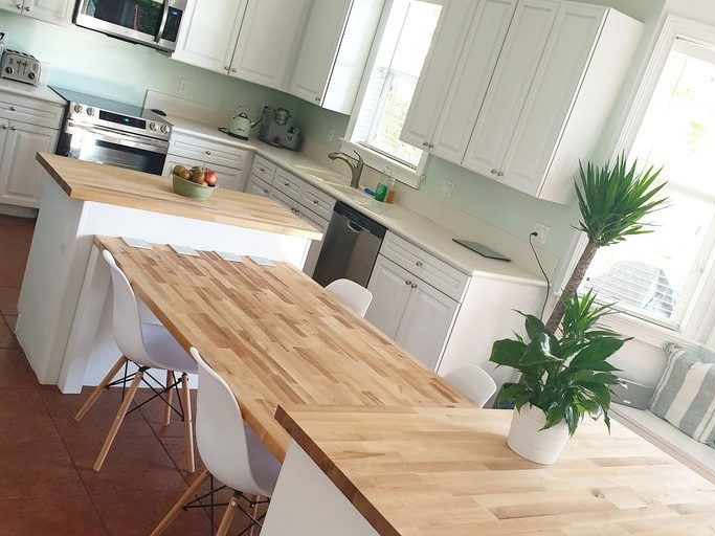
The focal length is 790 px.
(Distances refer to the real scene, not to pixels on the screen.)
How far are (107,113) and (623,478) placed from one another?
4.60 metres

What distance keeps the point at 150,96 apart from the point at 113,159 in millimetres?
955

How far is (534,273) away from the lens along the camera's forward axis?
15.6 feet

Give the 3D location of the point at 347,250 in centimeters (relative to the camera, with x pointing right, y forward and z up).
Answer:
(-7, 521, 11)

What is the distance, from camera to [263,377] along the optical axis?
2.46m

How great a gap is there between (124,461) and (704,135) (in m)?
3.34

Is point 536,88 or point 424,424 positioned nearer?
point 424,424

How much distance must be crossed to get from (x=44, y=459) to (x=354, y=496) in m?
1.80

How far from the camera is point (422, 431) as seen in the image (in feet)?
6.58

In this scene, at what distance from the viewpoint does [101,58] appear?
619 cm

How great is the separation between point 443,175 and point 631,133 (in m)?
1.41

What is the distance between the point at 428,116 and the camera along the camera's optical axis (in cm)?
520

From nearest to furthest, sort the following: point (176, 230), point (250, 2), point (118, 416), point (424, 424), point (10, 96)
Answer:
point (424, 424)
point (118, 416)
point (176, 230)
point (10, 96)
point (250, 2)

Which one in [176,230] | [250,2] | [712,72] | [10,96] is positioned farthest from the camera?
[250,2]

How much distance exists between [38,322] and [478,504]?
2593 millimetres

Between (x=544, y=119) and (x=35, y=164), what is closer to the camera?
(x=544, y=119)

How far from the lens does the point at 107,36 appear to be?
610 cm

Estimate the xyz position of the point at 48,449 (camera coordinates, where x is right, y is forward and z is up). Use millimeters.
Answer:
(-1181, 3014, -695)

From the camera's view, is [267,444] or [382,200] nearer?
[267,444]

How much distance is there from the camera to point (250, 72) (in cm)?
658

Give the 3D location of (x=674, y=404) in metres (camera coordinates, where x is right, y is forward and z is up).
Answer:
(1.65, 4.15, -0.71)

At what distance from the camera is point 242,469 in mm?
2253

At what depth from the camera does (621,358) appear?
14.4 ft
